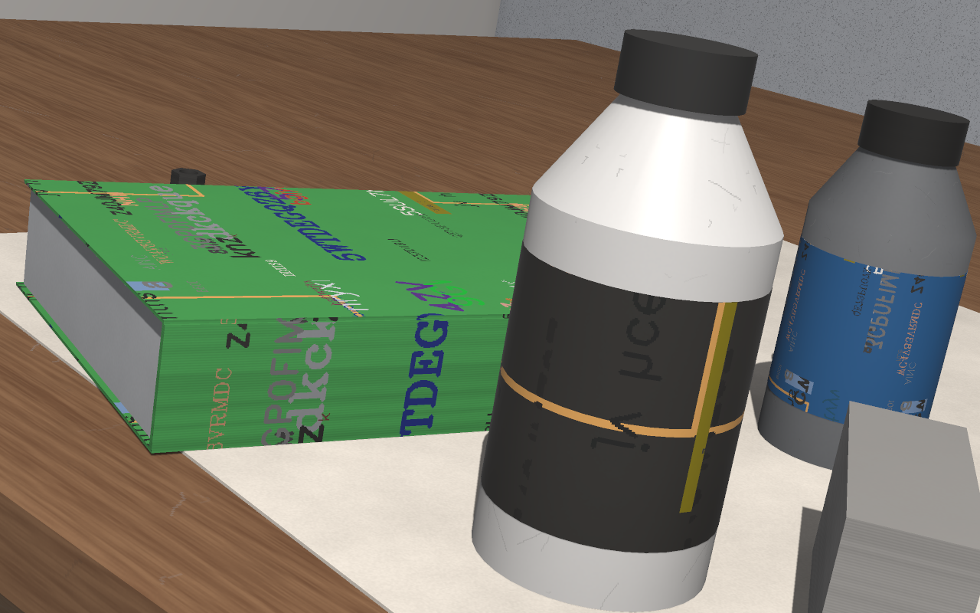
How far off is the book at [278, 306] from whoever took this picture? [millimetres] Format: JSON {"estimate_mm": 400}
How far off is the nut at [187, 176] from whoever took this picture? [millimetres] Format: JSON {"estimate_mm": 651}
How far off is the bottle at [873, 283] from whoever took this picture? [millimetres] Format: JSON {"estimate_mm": 437}
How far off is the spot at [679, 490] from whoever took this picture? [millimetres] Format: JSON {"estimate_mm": 338}
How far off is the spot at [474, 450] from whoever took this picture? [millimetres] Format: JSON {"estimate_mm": 422}
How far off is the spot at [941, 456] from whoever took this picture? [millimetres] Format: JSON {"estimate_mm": 354}
